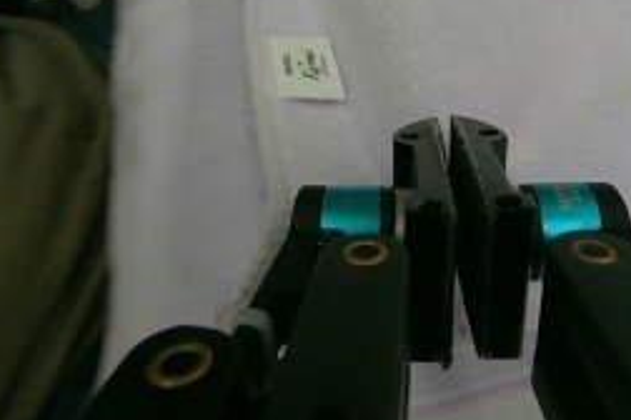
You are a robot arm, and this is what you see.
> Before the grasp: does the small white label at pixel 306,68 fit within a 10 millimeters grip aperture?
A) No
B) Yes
A) No
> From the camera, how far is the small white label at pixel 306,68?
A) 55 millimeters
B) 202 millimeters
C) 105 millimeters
B) 202 millimeters
